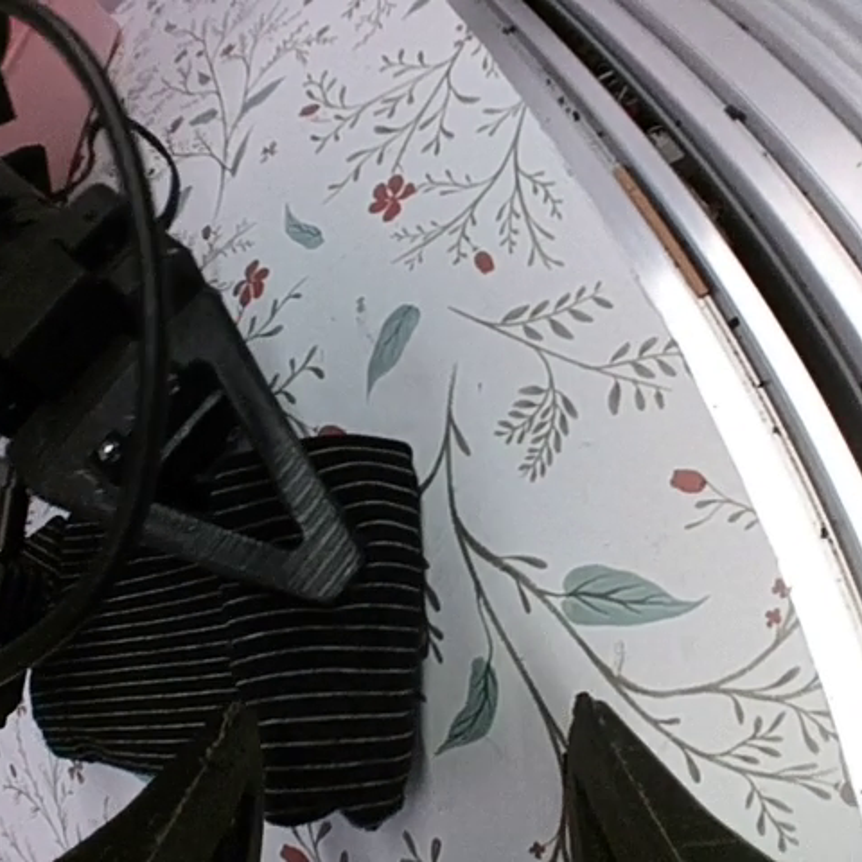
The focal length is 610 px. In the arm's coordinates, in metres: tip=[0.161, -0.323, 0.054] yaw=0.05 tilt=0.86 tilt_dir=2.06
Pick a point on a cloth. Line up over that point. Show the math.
Cloth: pixel (185, 642)
Where the gripper would land: (514, 692)
Gap right in the picture ≈ -0.097 m
Gap up in the picture ≈ 0.009 m
Picture right, in the arm's axes = (cos(yaw), sin(yaw)) = (cos(0.05), sin(0.05)) = (0.999, 0.050)
Picture up, in the arm's axes = (-sin(yaw), cos(yaw)) = (-0.050, 0.999)
Move = gap right × picture right + gap up × picture up = -0.097 × (0.999, 0.050) + 0.009 × (-0.050, 0.999) = (-0.097, 0.004) m
Goal = tip + move = (0.161, -0.323) + (-0.097, 0.004) = (0.064, -0.319) m
Length of the move = √((-0.097)² + 0.004²) = 0.097 m
Already lined up (within 0.02 m)? 0.097 ≥ 0.02, so no
